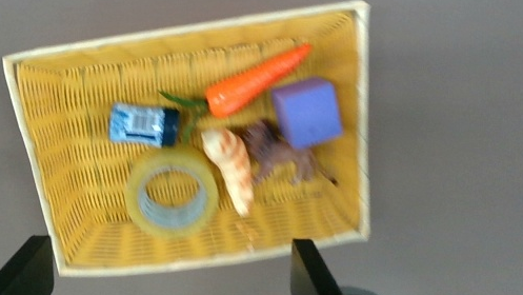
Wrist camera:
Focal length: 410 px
Input: The yellow basket at pixel 65,87: lateral and vertical shift needed to align the TCP? [centimetres] Positive means right and up.
Output: -15.2, 3.5
Input: Along the approach vector, what's the offset from the TCP to the tape at pixel 165,221? [centimetres]
Output: 34.2
Input: Is the tape at pixel 165,221 on the gripper's right or left side?
Output: left
